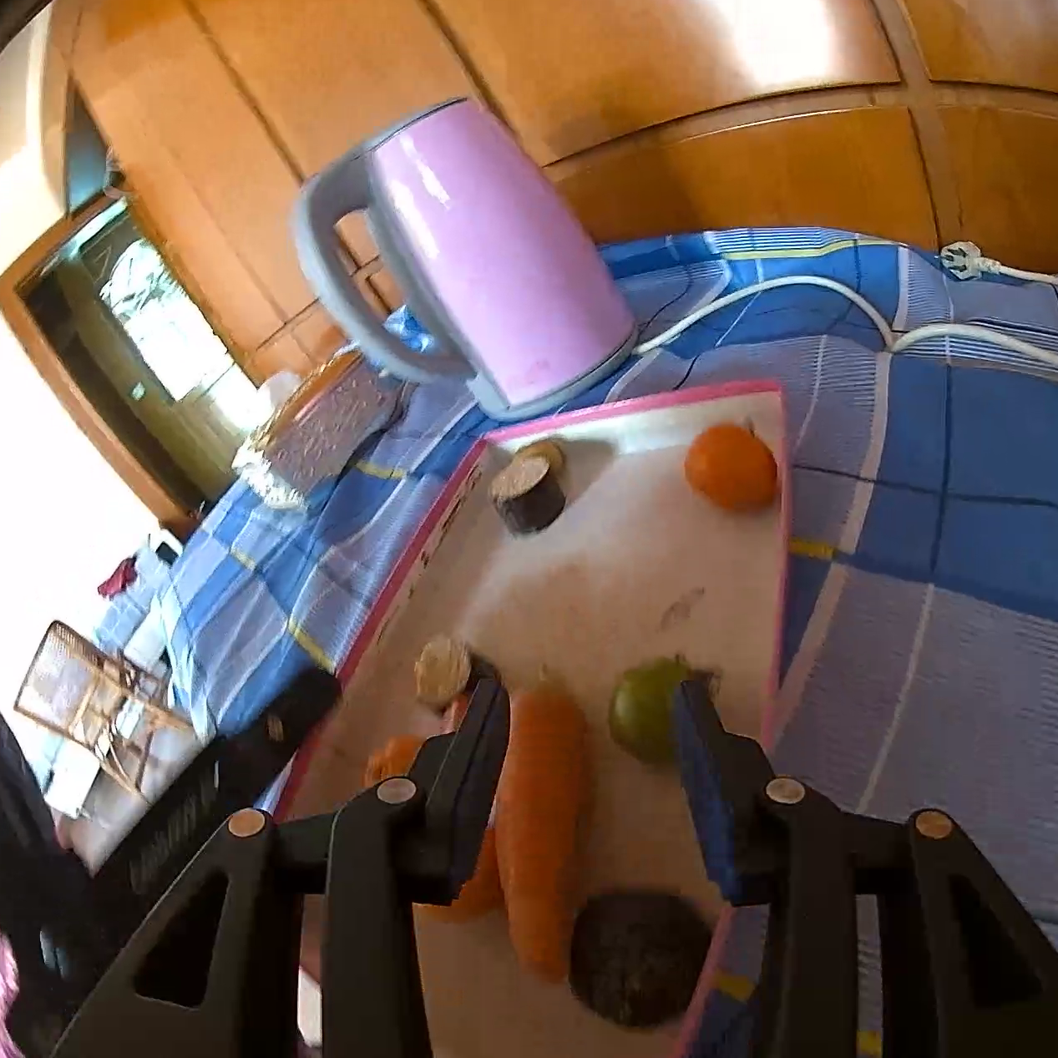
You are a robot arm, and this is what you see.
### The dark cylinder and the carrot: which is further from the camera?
dark cylinder

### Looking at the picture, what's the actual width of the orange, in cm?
4.1

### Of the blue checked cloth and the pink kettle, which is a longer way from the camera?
pink kettle

